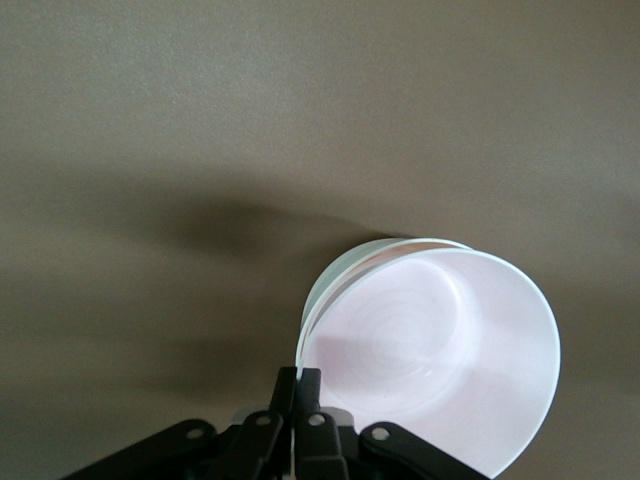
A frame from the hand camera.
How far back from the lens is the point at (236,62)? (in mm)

Approx. 175 millimetres.

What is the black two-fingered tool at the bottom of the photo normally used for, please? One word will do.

Gripping

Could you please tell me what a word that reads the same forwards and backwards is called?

It is called a palindrome.

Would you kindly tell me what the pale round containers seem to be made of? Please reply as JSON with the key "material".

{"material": "plastic"}

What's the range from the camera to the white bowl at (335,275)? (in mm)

Approx. 193 millimetres.

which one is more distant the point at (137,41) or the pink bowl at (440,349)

The pink bowl at (440,349).

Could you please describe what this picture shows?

A black gripper is at the rim of a small stack of pale, round, open containers resting on a plain greyish-brown surface.

